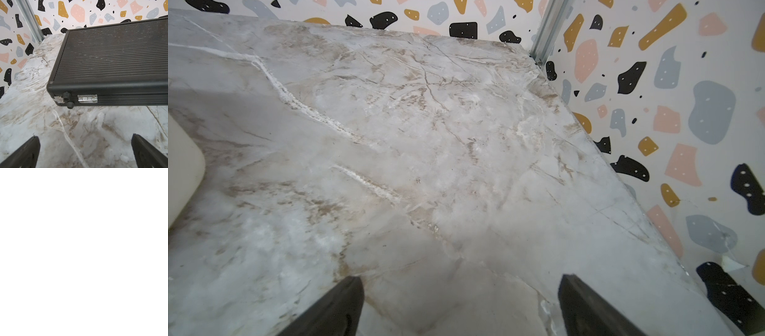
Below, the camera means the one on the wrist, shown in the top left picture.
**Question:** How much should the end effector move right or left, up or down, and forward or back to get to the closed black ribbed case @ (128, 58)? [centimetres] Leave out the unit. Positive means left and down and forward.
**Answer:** -7.6, -5.0, +11.1

